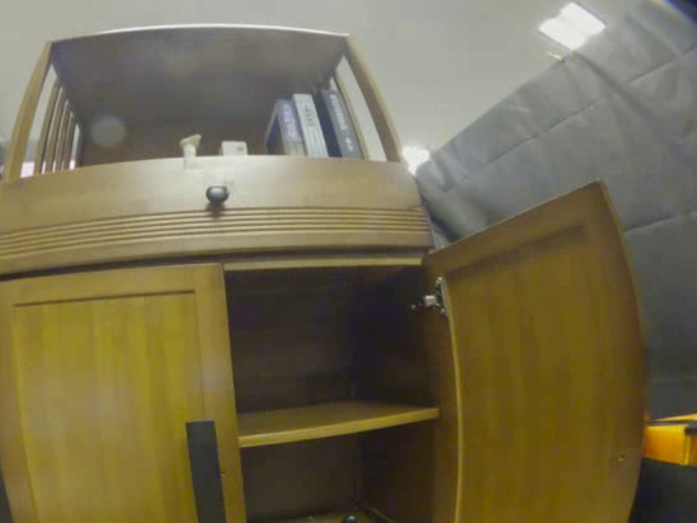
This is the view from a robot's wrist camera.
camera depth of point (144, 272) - 0.426 m
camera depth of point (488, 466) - 0.408 m
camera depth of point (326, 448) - 0.793 m
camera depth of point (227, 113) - 0.985 m
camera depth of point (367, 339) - 0.789 m
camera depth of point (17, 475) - 0.279 m
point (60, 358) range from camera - 0.353 m
